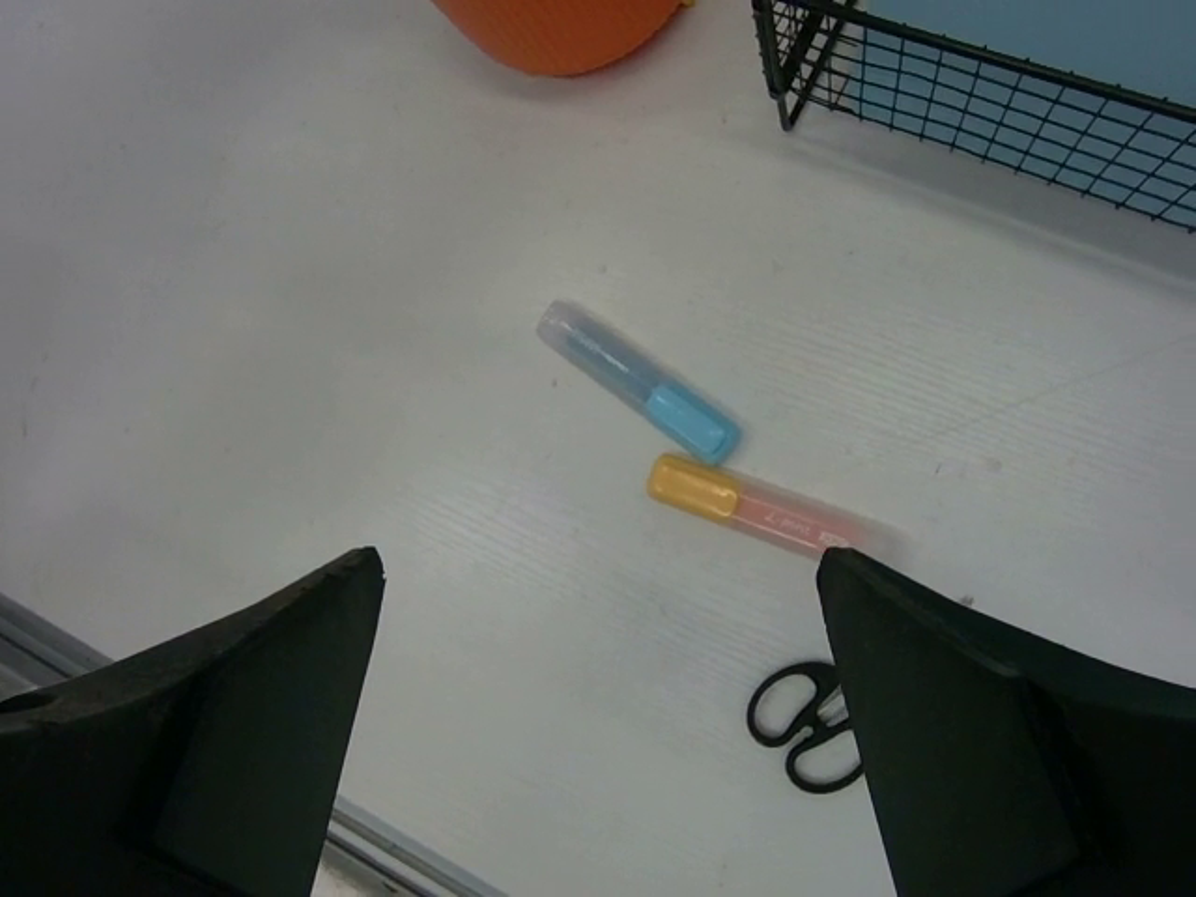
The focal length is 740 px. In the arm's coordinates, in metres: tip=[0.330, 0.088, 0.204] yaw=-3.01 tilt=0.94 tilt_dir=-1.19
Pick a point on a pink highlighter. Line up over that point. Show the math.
Pink highlighter: pixel (740, 503)
Spot straight below the gripper: (740, 525)
Gap right in the picture ≈ 0.001 m
Gap up in the picture ≈ 0.010 m
Picture right, in the arm's axes = (cos(yaw), sin(yaw)) = (cos(-3.01), sin(-3.01)) = (-0.991, -0.131)
Picture up, in the arm's axes = (-sin(yaw), cos(yaw)) = (0.131, -0.991)
Move = gap right × picture right + gap up × picture up = 0.001 × (-0.991, -0.131) + 0.010 × (0.131, -0.991) = (0.000, -0.010) m
Target = tip + move = (0.330, 0.088) + (0.000, -0.010) = (0.330, 0.078) m
Length of the move = √(0.000² + (-0.010)²) = 0.010 m
Lined up before the move (within 0.02 m)? 0.010 < 0.02, so yes
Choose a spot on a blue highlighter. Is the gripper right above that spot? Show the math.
Blue highlighter: pixel (595, 346)
Spot straight below the gripper: (740, 525)
Gap right in the picture ≈ -0.073 m
Gap up in the picture ≈ 0.091 m
Picture right, in the arm's axes = (cos(yaw), sin(yaw)) = (cos(-3.01), sin(-3.01)) = (-0.991, -0.131)
Picture up, in the arm's axes = (-sin(yaw), cos(yaw)) = (0.131, -0.991)
Move = gap right × picture right + gap up × picture up = -0.073 × (-0.991, -0.131) + 0.091 × (0.131, -0.991) = (0.084, -0.081) m
Target = tip + move = (0.330, 0.088) + (0.084, -0.081) = (0.414, 0.007) m
Length of the move = √(0.084² + (-0.081)²) = 0.117 m
Lined up (within 0.02 m)? 0.117 ≥ 0.02, so no
